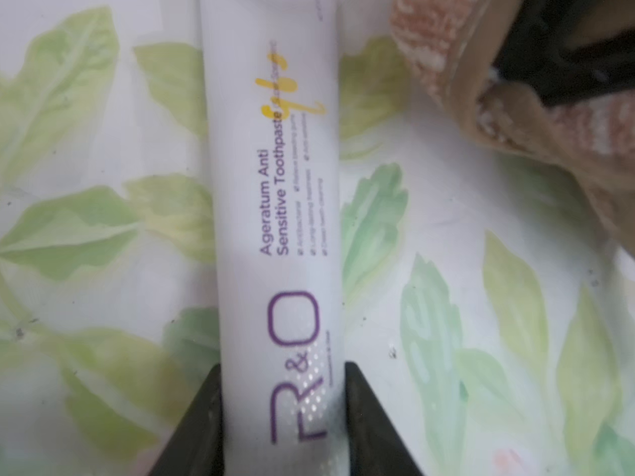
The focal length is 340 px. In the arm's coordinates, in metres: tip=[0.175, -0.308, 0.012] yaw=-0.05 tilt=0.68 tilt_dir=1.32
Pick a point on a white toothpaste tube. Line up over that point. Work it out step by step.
White toothpaste tube: at (275, 194)
Spot straight below the gripper: (292, 388)
Error right in the picture ≈ -0.006 m
Error up in the picture ≈ 0.050 m
Picture right, in the arm's axes = (cos(yaw), sin(yaw)) = (cos(-0.05), sin(-0.05)) = (0.999, -0.050)
Picture up, in the arm's axes = (-sin(yaw), cos(yaw)) = (0.050, 0.999)
Move = error right × picture right + error up × picture up = -0.006 × (0.999, -0.050) + 0.050 × (0.050, 0.999) = (-0.003, 0.050) m
Target = tip + move = (0.175, -0.308) + (-0.003, 0.050) = (0.172, -0.258) m
Distance to move = √((-0.003)² + 0.050²) = 0.050 m
Already lined up (within 0.02 m)? 0.050 ≥ 0.02, so no
